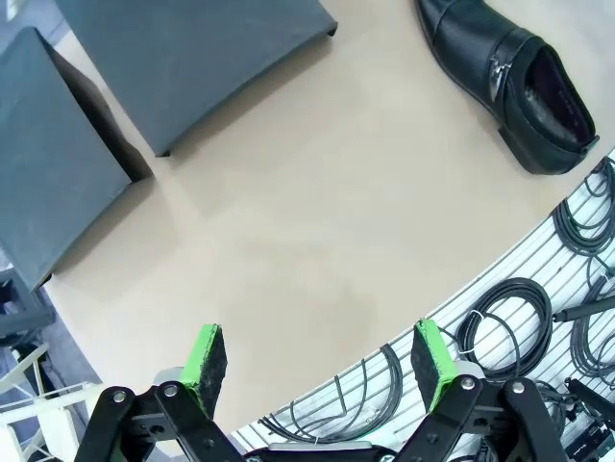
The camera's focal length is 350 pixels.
Give me the depth of point column 377, row 259. Give it in metres.
Answer:
0.355
How far from the camera would you say point column 439, row 98 is? Give it in metres.
Answer:
0.337
Looking at this photo, what's the depth of point column 528, row 228? Give it in metres.
Answer:
0.342
Give me the range from the camera to point column 97, row 325. Give it in metres.
Answer:
0.381
